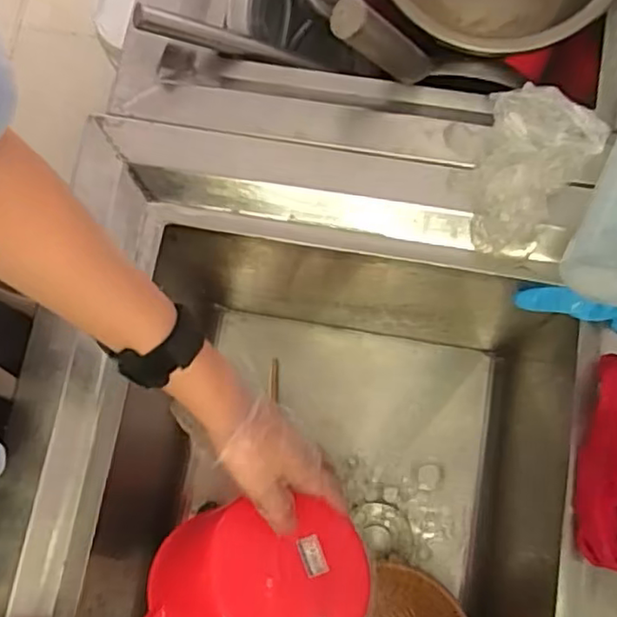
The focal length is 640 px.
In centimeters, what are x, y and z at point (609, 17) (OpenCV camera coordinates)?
(29.5, -28.2, 65.1)

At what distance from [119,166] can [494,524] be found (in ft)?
1.832

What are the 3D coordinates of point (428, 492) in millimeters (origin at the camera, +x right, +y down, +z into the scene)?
(143, 219, 744)

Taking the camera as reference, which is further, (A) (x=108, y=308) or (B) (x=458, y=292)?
(B) (x=458, y=292)

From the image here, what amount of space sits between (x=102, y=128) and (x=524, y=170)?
368 millimetres

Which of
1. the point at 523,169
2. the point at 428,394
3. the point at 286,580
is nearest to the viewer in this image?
the point at 286,580

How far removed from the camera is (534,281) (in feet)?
1.843

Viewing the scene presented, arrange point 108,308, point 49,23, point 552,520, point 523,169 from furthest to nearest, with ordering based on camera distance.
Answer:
point 49,23 → point 552,520 → point 523,169 → point 108,308

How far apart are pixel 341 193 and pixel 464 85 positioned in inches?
6.38

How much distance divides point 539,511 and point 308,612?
354 millimetres

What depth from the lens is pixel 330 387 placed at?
2.592 ft

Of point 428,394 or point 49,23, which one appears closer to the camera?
point 428,394

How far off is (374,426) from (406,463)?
0.194 ft

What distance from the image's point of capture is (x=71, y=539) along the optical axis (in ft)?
1.672

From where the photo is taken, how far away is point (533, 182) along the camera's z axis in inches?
21.02

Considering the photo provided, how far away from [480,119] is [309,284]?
22.4cm

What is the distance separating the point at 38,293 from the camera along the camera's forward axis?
355 mm

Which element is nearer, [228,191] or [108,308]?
[108,308]

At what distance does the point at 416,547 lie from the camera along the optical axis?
727mm

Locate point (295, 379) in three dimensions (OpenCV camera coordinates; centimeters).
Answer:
(-1.7, 9.0, 79.6)

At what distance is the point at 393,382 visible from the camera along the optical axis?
785 mm

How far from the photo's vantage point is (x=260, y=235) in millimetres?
577

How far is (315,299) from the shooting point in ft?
2.316
